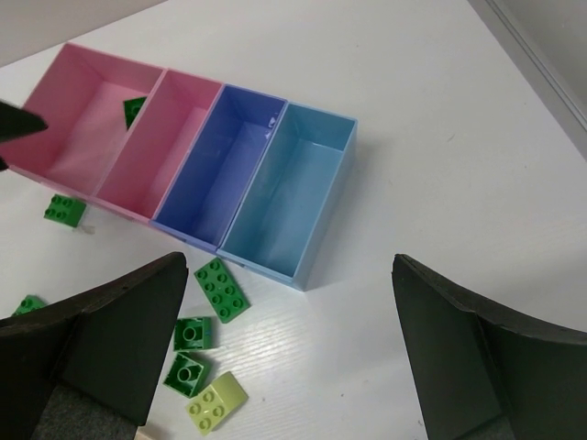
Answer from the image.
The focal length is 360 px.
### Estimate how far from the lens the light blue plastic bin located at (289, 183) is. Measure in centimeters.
The depth is 40.8cm.

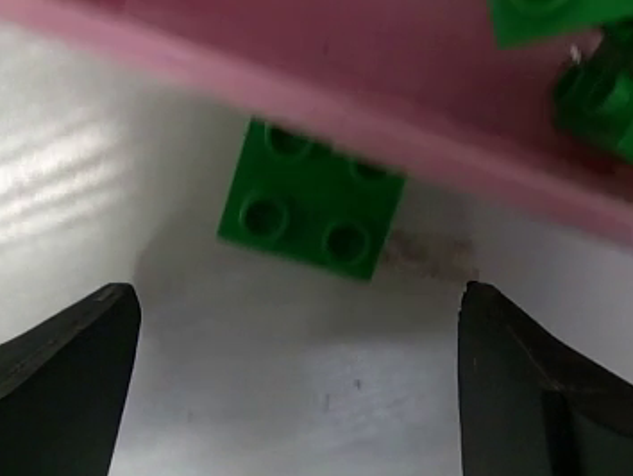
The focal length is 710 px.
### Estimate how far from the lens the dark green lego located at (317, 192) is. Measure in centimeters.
The depth is 13.0cm.

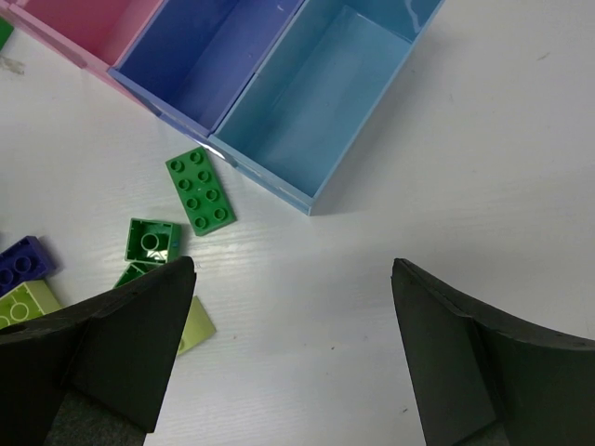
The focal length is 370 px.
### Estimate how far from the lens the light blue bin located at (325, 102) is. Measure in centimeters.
The depth is 29.3cm.

